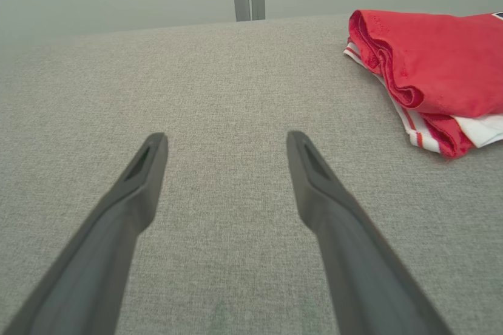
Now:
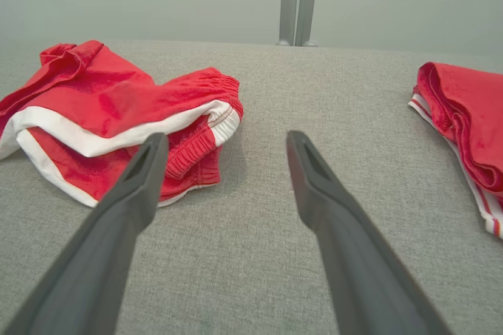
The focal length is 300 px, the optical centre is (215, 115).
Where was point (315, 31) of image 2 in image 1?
[270, 10]
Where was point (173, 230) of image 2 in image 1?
hidden
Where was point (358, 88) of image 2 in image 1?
[299, 46]
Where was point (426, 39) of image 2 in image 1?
[373, 5]
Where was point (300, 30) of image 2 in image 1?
[255, 10]
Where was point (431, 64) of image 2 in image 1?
[358, 12]
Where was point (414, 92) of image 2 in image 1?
[348, 42]
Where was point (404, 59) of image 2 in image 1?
[343, 18]
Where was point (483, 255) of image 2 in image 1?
[410, 165]
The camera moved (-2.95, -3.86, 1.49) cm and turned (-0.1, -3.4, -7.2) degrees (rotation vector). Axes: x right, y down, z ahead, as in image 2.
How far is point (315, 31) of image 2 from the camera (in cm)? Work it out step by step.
In image 1: (270, 10)
Lens distortion: small
Without the rotation = (270, 10) rotated by (0.1, 3.4, 7.2) degrees = (302, 17)
Parallax in y = 17 − 31 = -14 px
Pixels from centre = 17 − 115 = -98 px
Depth = (focal length × move down − pixels from centre × move ahead) / parallax = (300 × (-3.86) − (-98) × 1.49) / (-14) = (-1158 − (-146.02)) / (-14) = -1011.98 / (-14) = 72.3 cm
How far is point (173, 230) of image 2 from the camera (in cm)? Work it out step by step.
In image 1: hidden, so can't triangulate
Depth by eye ≈ 22.1 cm
